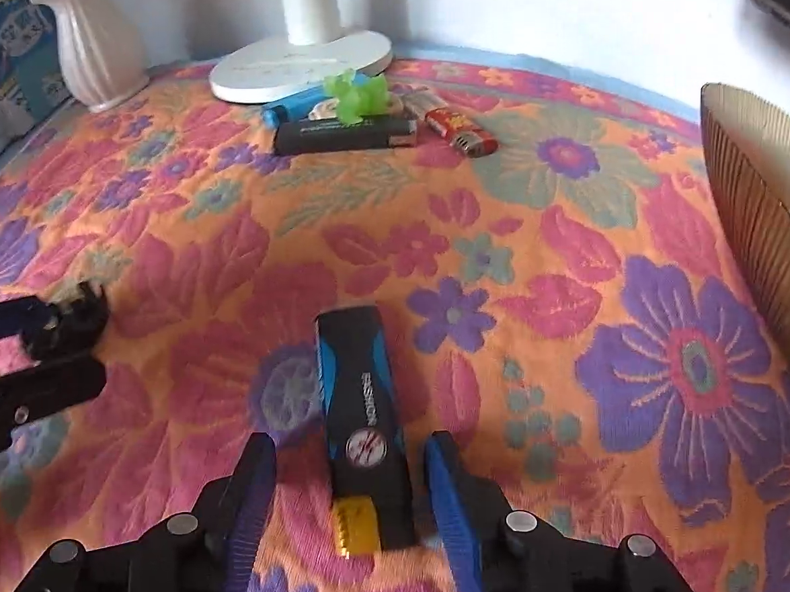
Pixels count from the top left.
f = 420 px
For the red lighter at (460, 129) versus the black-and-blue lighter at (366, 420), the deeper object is the red lighter.
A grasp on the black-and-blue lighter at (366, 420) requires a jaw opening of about 2.1 centimetres.
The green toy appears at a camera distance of 20.1 centimetres.
